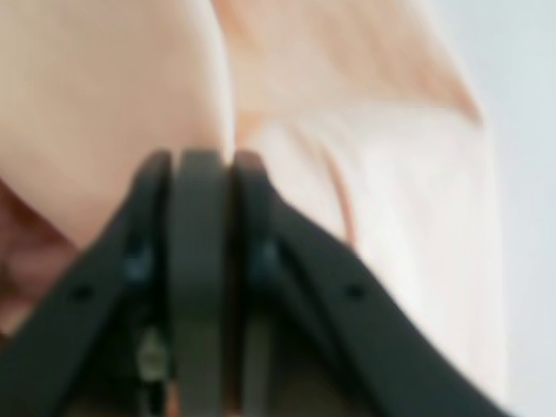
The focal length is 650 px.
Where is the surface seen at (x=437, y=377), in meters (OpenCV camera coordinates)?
(0.017, 0.018, 0.070)

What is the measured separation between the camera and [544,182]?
185 millimetres

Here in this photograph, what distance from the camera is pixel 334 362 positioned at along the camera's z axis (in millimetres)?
75

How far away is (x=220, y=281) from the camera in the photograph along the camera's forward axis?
0.298ft

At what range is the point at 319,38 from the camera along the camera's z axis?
172 millimetres

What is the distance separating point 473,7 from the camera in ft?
0.656

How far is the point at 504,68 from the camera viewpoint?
19.4 cm

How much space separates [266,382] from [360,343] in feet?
0.092

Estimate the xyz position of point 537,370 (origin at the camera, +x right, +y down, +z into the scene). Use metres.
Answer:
(0.067, 0.043, 0.173)

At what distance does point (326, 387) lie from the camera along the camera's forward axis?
78 mm

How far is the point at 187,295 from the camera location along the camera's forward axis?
9.0 cm

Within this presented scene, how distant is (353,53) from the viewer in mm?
173

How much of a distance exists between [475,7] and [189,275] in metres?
0.148

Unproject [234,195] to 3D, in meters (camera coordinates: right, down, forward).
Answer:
(-0.007, -0.002, 0.103)

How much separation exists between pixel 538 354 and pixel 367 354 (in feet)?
0.389
